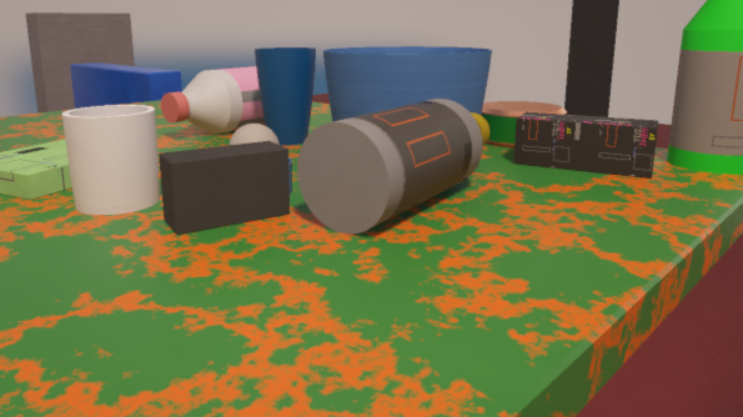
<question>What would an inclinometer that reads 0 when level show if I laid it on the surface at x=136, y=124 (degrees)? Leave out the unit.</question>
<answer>90</answer>
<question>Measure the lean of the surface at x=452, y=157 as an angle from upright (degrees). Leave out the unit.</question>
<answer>3</answer>
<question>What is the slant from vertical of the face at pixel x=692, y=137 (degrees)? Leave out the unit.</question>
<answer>0</answer>
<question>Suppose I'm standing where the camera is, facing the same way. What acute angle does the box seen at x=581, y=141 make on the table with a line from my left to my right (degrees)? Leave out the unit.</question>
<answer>26</answer>
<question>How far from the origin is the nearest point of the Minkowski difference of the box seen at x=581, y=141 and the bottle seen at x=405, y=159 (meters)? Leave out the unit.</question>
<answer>0.04</answer>
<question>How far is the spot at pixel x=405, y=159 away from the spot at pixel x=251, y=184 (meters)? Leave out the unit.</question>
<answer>0.09</answer>
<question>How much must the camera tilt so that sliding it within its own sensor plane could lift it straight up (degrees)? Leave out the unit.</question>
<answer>18</answer>
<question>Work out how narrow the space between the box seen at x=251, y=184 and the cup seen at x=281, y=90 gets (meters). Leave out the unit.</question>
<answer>0.18</answer>
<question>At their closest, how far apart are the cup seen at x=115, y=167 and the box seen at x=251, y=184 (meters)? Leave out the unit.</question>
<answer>0.03</answer>
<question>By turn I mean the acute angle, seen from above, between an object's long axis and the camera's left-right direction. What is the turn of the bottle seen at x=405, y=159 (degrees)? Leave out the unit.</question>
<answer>56</answer>
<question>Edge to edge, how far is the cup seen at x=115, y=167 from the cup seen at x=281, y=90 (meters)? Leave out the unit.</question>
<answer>0.17</answer>
